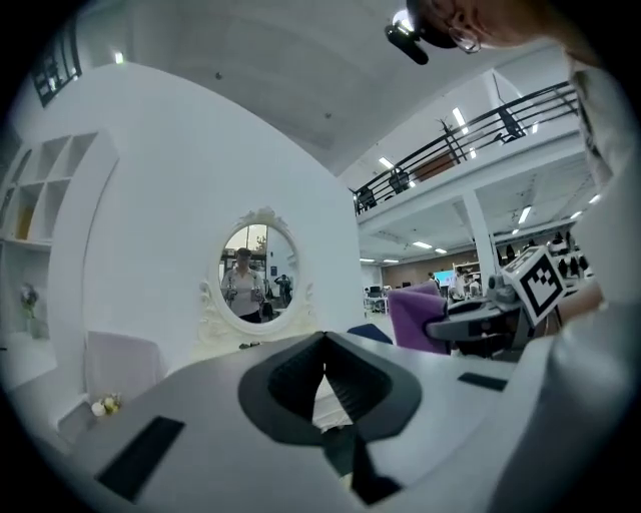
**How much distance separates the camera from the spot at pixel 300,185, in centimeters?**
105.8

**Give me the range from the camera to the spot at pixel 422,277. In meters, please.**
5.525

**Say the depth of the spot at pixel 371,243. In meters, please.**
4.561

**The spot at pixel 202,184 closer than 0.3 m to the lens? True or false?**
False

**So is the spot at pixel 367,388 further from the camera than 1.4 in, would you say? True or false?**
True

